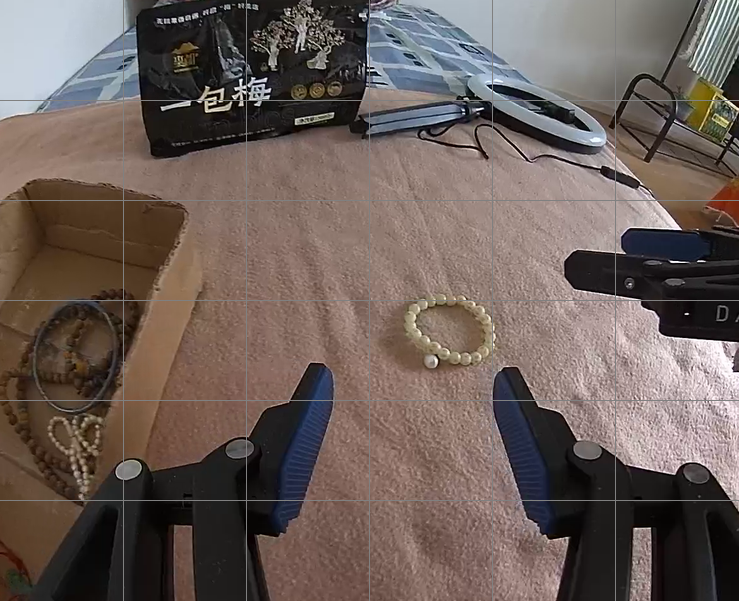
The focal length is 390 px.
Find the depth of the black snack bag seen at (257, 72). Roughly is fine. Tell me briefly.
The depth is 321 mm.
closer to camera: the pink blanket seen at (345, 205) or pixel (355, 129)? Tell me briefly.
The closer one is the pink blanket seen at (345, 205).
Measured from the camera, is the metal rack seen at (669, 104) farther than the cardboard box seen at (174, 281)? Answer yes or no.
yes
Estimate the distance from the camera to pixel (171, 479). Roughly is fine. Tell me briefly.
I'd estimate 75 mm.
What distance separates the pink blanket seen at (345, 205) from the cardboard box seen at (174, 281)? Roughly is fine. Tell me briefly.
174 mm or so.
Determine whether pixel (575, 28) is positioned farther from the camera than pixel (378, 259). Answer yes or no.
yes
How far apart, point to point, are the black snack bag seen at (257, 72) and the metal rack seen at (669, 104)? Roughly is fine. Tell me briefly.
About 1927 mm.
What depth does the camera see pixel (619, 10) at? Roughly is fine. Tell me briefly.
About 1222 mm from the camera.
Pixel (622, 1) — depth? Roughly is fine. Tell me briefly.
Around 1176 mm.
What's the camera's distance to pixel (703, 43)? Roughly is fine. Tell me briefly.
That's 1003 mm.
